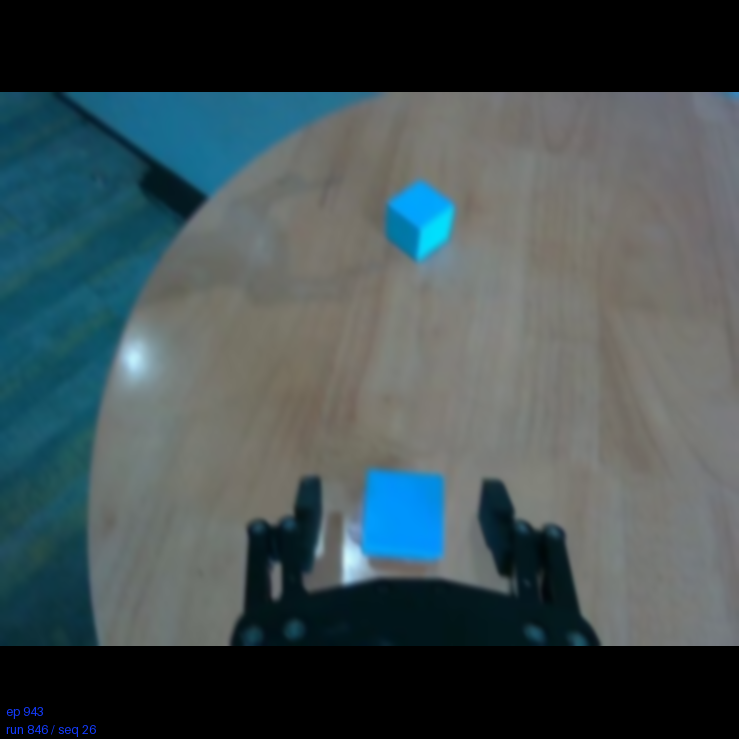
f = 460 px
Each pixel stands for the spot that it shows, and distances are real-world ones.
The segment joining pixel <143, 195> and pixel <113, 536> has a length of 146 cm.
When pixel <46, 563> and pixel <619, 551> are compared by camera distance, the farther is pixel <46, 563>.
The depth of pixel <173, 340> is 28 cm.
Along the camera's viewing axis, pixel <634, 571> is 22 cm out.
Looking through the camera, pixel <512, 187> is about 33 cm away.
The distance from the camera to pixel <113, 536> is 23 cm.
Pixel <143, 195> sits 141 cm from the camera.
